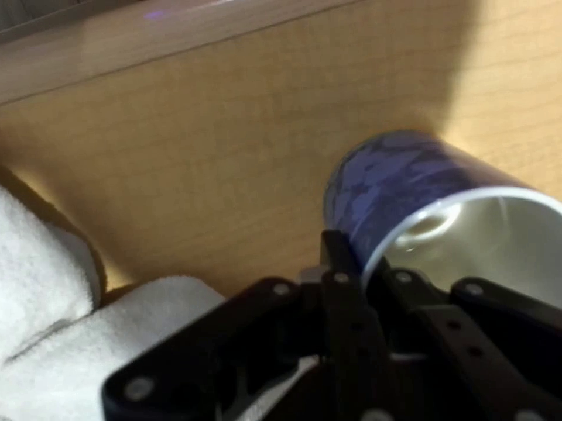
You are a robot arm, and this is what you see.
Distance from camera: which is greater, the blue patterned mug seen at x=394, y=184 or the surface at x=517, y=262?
surface at x=517, y=262

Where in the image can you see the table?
x=195, y=187

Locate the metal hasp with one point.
no metal hasp in view

